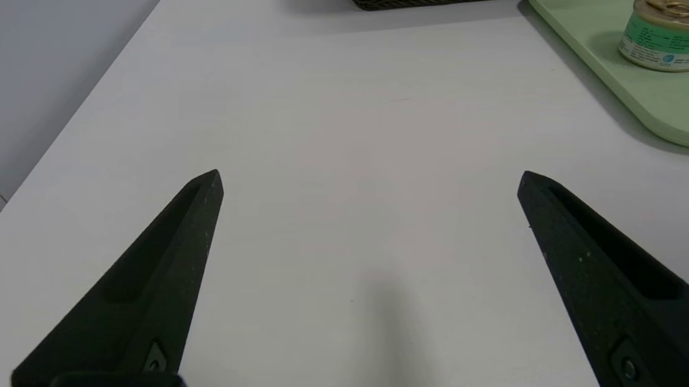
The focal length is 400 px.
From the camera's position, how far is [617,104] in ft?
0.94

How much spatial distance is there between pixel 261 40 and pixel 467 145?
250 mm

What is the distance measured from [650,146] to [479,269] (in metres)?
0.15

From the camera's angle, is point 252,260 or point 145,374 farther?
point 252,260

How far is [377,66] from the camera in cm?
35.1

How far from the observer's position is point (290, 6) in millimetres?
464

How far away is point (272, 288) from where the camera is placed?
20.2 cm

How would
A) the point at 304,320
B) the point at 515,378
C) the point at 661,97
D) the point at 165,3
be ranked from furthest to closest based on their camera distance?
the point at 165,3
the point at 661,97
the point at 304,320
the point at 515,378

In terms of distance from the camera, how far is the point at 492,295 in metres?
0.19

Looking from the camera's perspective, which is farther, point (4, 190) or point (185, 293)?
point (4, 190)

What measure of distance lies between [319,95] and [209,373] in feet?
0.73

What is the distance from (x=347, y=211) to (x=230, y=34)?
28.7cm

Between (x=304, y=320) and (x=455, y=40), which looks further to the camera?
(x=455, y=40)

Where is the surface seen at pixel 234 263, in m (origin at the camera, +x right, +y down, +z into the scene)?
(-0.059, 0.038, 0.214)

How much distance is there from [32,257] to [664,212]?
0.35m

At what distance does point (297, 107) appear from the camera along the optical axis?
31.5 centimetres

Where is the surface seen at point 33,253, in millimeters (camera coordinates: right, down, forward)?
(-182, 35, 229)

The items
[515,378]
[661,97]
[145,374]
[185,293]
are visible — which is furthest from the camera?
[661,97]

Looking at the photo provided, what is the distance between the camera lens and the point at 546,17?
0.37 m

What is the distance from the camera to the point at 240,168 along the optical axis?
0.27 metres

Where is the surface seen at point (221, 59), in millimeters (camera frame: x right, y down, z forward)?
(-118, -128, 382)

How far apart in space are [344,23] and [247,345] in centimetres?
34.6

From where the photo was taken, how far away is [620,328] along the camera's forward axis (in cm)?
7.9
